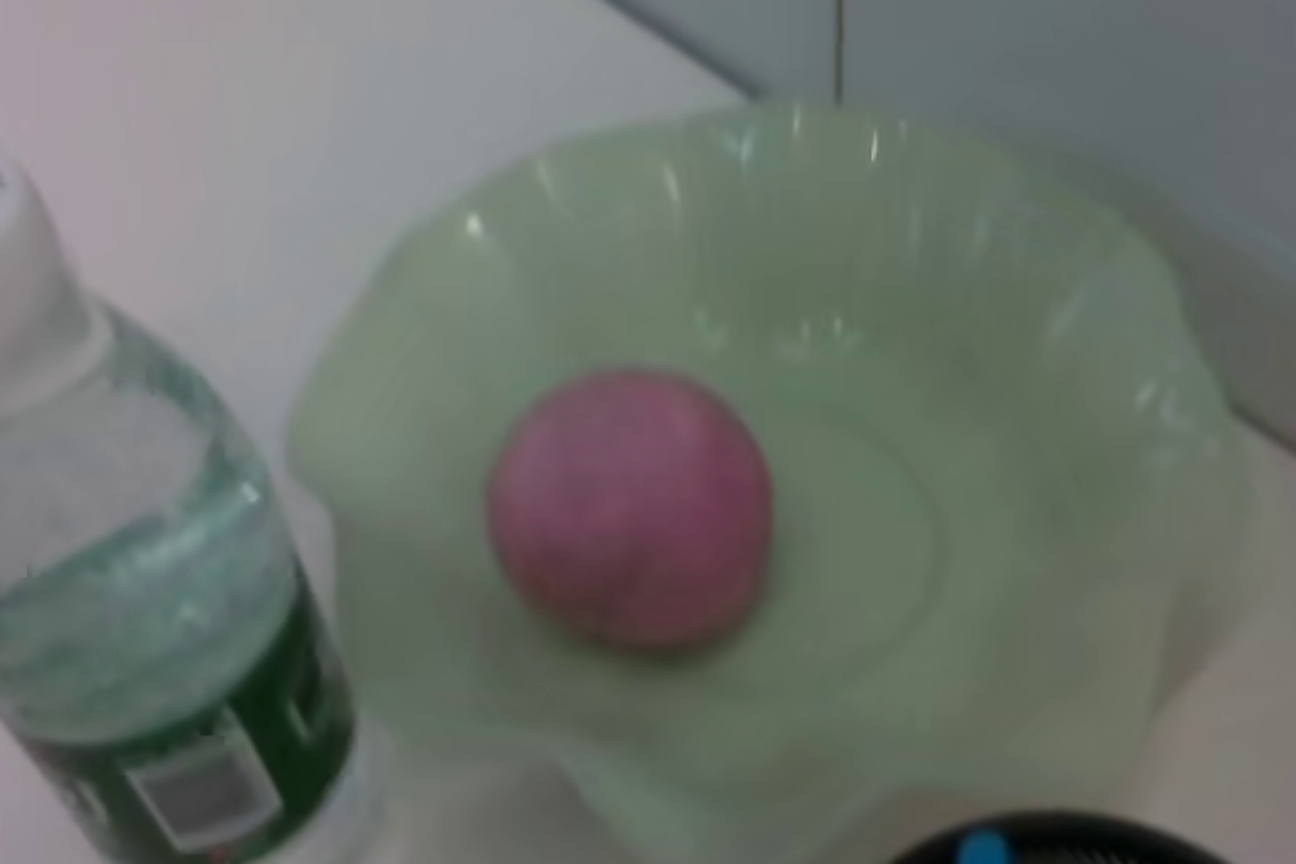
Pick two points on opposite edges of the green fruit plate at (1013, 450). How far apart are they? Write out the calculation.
Actual size ≈ 19.8 cm
Opposite edges: (340, 588), (1210, 372)
Size in the image = √((1210 - 340)² + (588 - 372)²) = 896 px
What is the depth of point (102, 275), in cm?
46.1
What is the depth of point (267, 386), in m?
0.425
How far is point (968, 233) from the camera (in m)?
0.397
